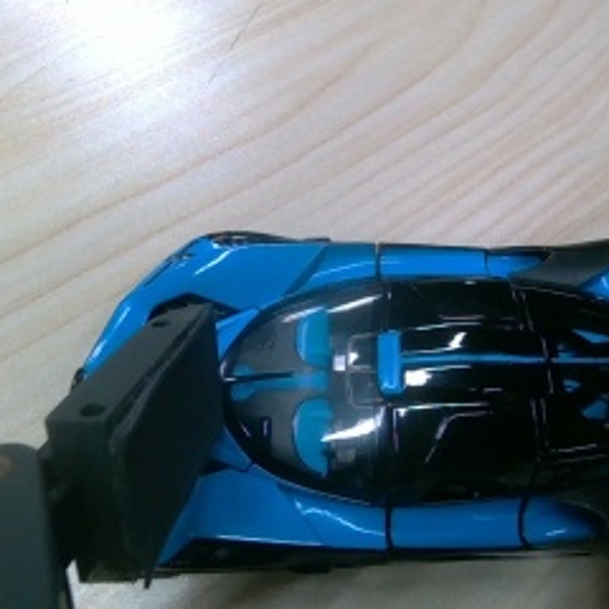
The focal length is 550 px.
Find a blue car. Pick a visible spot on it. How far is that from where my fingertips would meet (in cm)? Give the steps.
Where the fingertips would meet: pixel (410, 341), depth ≈ 11.4 cm
Blue car: pixel (417, 442), depth ≈ 9.8 cm
Ahead = object depth - fingertip depth = 9.8 - 11.4 = -1.6 cm
Right of the fingertips ≈ 0.0 cm
Down from the fingertips ≈ 1.7 cm
Straight-line distance = sqrt(ahead^2 + right^2 + down^2) = sqrt((-1.6)^2 + 0.0^2 + 1.7^2) = 2.3 cm
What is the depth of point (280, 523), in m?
0.090
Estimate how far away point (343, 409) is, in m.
0.091
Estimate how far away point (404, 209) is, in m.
0.156
